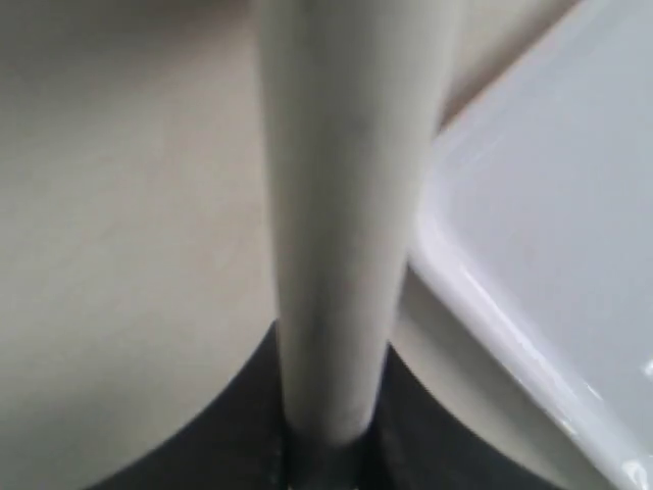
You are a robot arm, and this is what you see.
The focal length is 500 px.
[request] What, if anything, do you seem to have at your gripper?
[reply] A blurry, pale grey column-shaped object seems to be at my dark gripper's tips.
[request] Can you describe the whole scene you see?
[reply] A blurry, pale grey column that narrows downward fills the middle of my view, with dark shapes around its lower end. To the right is a white, tray-like item with a raised rim and rounded corner. Behind them is a plain beige surface, darker toward the upper left.
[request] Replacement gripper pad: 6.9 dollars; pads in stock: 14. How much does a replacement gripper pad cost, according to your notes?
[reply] A replacement gripper pad costs 6.9 dollars.
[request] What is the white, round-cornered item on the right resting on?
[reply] It appears to be resting on a beige surface.
[request] Is the gap between the camera and the tray @ (551, 234) smaller than 40 cm?
[reply] Yes.
[request] how far away is the spot at (102, 133) from the camera in this shot
No need to be exact.
[reply] 15 cm.
[request] closer to camera: the spot at (177, 136) or the spot at (640, 224)?
[reply] It's the spot at (177, 136).
[request] The spot at (475, 175) is how far from the camera? No need to be exact.
[reply] I'd say 17 cm.
